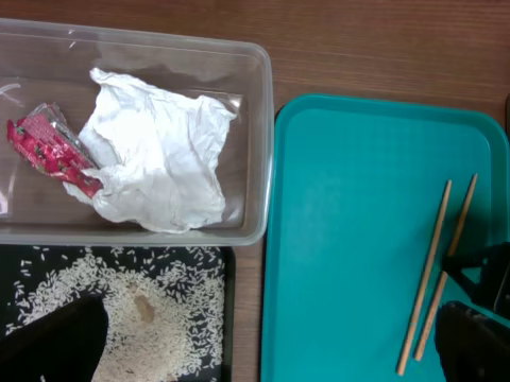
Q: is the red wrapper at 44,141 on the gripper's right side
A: No.
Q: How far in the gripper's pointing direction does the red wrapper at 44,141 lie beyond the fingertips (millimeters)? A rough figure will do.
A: Approximately 259mm.
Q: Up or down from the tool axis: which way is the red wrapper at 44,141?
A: Down.
